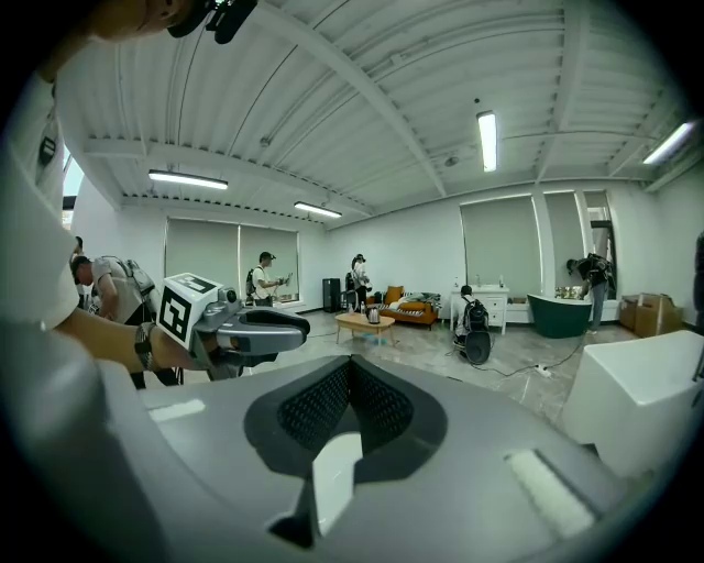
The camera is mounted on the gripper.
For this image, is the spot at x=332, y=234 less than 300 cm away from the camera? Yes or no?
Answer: no
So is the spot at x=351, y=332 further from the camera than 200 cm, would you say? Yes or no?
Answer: yes
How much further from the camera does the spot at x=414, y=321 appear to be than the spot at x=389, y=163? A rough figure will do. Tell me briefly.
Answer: Something like 80 cm.
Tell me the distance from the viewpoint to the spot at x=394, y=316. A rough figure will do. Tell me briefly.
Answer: Approximately 350 cm.
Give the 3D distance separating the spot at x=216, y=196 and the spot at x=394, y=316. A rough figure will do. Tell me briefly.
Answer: Estimated: 473 cm.
